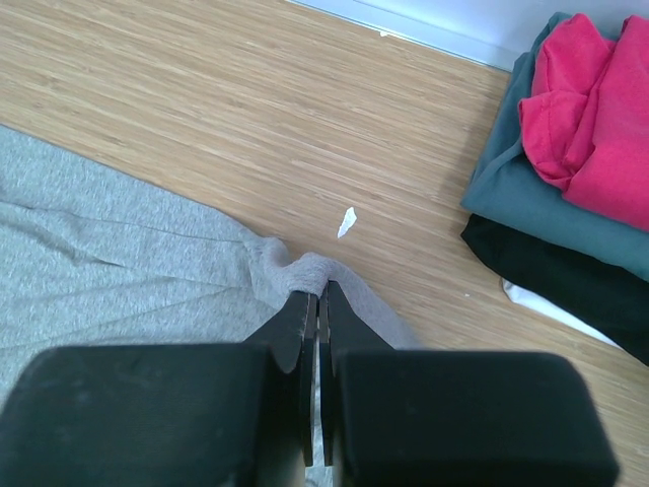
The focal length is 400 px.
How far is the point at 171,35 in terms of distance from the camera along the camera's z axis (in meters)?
0.382

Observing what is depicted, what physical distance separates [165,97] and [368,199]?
0.212 metres

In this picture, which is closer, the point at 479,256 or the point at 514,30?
the point at 479,256

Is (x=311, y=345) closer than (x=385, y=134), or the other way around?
(x=311, y=345)

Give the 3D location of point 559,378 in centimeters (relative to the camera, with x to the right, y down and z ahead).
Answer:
(2.0, 1.1, 3.3)

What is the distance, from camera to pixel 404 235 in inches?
13.38

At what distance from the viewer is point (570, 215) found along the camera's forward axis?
26.4 cm

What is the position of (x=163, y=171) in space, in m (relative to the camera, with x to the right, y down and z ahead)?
(-0.145, -0.063, 0.353)

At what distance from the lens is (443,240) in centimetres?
33.8

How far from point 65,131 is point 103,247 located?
123 millimetres

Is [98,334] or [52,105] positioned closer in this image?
[98,334]

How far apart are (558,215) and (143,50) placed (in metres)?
0.390

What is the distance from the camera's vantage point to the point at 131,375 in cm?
3.3

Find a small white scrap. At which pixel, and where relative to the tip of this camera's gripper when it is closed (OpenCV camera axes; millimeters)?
(347, 221), offset (21, -36, 193)

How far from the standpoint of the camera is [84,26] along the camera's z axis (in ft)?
1.264

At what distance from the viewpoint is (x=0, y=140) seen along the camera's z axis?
0.359m

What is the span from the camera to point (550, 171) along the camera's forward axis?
0.852 feet

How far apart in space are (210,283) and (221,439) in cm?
30.8
